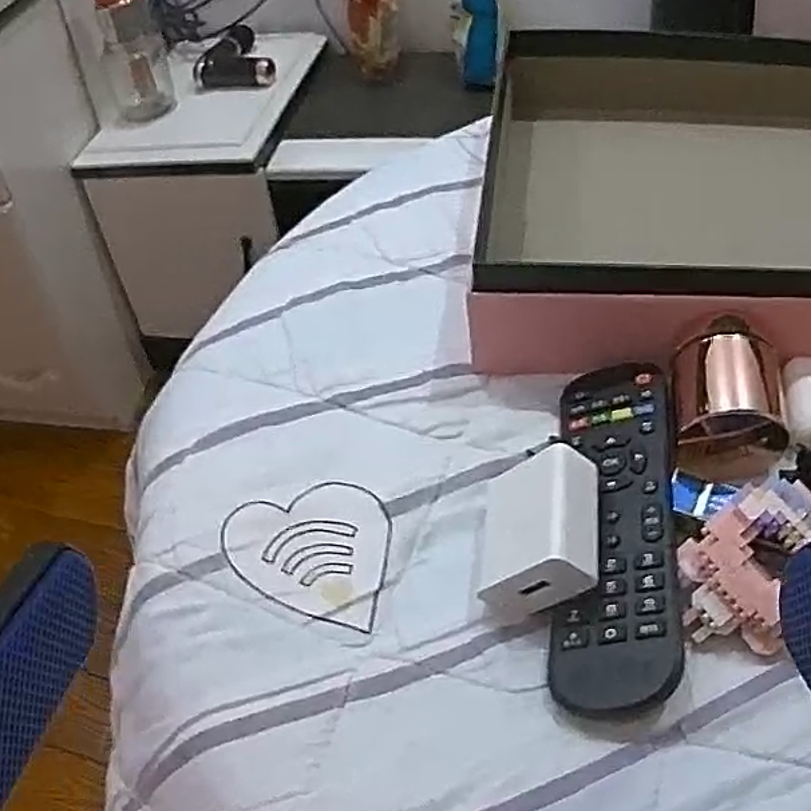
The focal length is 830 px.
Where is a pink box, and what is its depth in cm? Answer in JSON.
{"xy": [669, 179], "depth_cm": 45.1}
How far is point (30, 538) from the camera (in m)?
1.160
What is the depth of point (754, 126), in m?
0.489
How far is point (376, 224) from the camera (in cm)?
44.6
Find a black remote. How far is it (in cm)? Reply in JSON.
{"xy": [610, 640], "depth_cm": 24.6}
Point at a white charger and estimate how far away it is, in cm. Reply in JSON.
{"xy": [544, 506], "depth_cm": 27.2}
